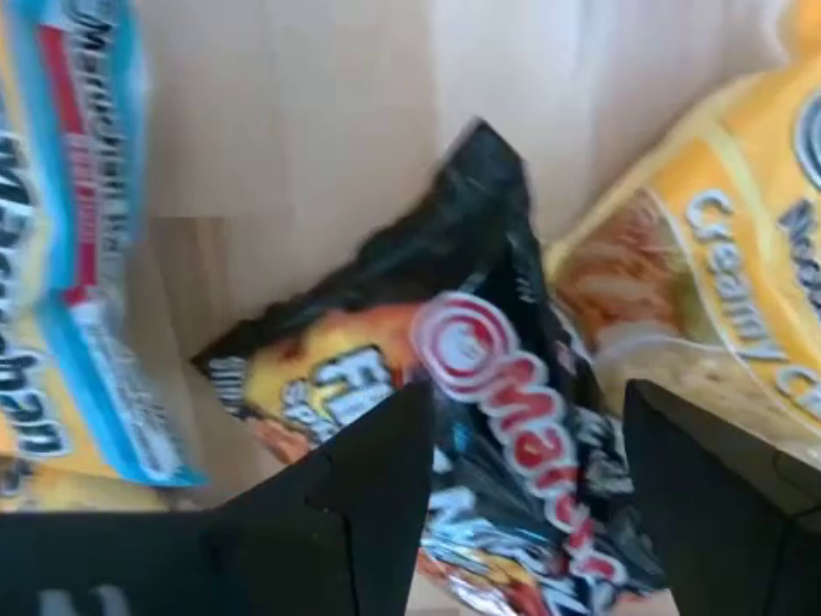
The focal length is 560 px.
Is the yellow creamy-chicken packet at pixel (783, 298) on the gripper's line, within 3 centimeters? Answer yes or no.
no

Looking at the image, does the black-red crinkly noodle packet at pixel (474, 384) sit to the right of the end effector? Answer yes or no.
no

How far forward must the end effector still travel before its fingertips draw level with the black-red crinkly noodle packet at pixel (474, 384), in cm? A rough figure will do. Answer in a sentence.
The forward offset of the black-red crinkly noodle packet at pixel (474, 384) from the gripper's fingertips along the tool axis is 1 centimeter.

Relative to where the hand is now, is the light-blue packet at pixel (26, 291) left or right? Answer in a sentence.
From the hand's current position, the light-blue packet at pixel (26, 291) is to the left.

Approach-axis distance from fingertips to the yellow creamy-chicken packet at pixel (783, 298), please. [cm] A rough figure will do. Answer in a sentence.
The remaining forward travel before the fingers are even with the yellow creamy-chicken packet at pixel (783, 298) is 2 centimeters.

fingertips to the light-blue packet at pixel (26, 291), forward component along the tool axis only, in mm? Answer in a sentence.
The light-blue packet at pixel (26, 291) lies ahead of the gripper tips, along the gripper axis, by 14 millimeters.

